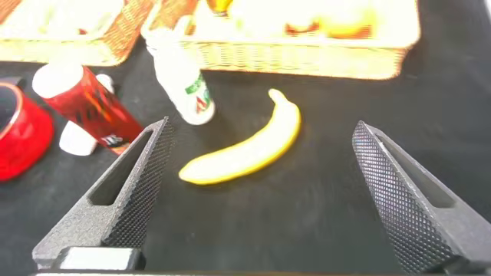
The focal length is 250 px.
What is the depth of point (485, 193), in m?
0.272
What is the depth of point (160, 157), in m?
0.113
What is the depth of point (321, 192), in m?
0.302
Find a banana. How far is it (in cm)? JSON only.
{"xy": [245, 149], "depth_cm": 31.5}
